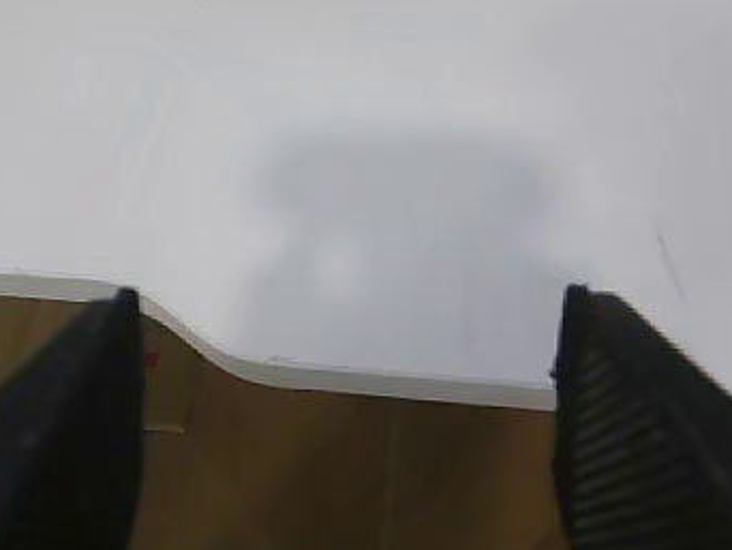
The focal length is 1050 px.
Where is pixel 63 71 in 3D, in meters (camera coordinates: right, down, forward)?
(-0.114, -0.076, 0.387)

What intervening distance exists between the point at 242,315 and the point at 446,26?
0.14 meters

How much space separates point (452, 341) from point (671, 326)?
6.8 centimetres

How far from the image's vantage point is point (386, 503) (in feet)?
3.59

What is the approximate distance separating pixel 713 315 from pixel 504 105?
102 mm

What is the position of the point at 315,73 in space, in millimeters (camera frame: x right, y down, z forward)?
(-19, -75, 384)

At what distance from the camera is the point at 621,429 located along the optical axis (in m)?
0.10

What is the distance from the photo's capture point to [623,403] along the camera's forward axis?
0.10 meters

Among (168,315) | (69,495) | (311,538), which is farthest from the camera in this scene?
(311,538)

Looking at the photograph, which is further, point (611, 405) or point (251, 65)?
point (251, 65)

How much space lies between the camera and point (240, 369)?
33.8cm

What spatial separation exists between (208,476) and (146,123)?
78.8 cm

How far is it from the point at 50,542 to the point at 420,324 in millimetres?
248

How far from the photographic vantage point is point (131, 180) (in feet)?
1.19

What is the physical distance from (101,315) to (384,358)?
22.3cm

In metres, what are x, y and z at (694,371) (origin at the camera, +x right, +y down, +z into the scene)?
(0.031, 0.009, 0.101)

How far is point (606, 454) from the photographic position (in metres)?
0.10

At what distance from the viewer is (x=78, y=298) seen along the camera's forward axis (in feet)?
1.17

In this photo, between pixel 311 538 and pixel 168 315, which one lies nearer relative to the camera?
pixel 168 315

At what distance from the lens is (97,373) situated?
10.1 cm

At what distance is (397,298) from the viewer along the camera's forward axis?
0.34 m

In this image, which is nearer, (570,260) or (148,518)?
(570,260)

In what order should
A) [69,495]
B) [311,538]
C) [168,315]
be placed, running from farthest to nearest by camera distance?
[311,538]
[168,315]
[69,495]
